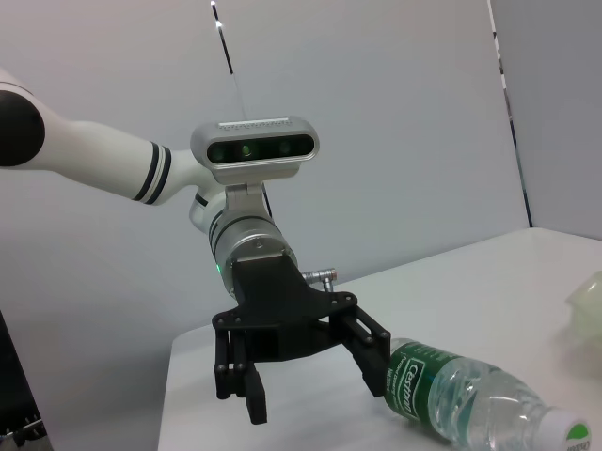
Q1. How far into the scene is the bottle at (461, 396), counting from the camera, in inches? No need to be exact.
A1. Approximately 15 inches.

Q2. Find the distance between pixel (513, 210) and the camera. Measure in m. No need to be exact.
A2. 0.93 metres from the camera.

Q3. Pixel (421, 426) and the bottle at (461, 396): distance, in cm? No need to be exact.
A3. ~8 centimetres

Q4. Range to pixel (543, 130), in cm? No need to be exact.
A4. 84 centimetres.

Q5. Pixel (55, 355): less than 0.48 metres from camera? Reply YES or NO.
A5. NO

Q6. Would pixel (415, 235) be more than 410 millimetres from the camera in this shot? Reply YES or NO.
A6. YES

